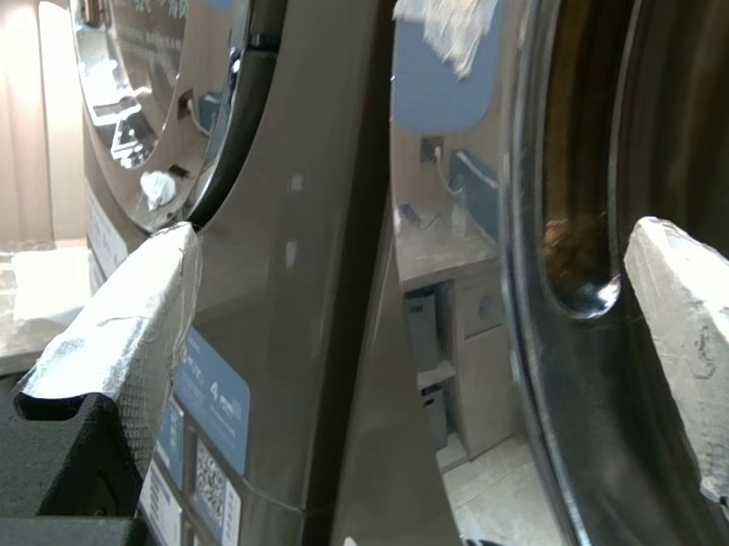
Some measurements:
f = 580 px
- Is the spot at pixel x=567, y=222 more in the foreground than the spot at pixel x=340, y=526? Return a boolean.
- true
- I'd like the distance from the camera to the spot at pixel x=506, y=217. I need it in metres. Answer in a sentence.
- The spot at pixel x=506, y=217 appears at a camera distance of 0.154 metres.
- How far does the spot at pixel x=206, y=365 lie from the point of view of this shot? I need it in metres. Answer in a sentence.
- The distance between the lens and the spot at pixel x=206, y=365 is 0.507 metres.
